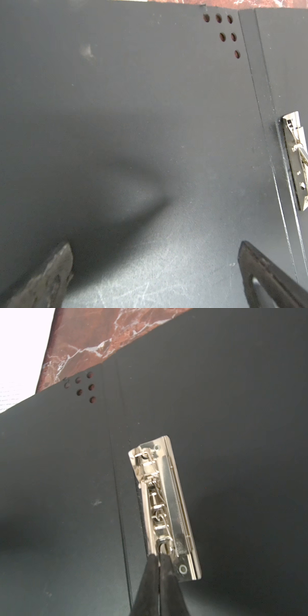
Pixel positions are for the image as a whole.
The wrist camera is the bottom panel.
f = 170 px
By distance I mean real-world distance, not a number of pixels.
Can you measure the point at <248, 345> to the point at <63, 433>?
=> 190 millimetres
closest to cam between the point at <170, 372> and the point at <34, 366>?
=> the point at <170, 372>
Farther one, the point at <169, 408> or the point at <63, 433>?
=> the point at <63, 433>
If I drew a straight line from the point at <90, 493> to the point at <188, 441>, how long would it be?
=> 98 millimetres
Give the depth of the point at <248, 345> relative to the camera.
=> 141 millimetres
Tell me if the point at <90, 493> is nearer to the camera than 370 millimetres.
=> yes
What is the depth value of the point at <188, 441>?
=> 140 millimetres
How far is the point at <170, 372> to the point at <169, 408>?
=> 34 millimetres
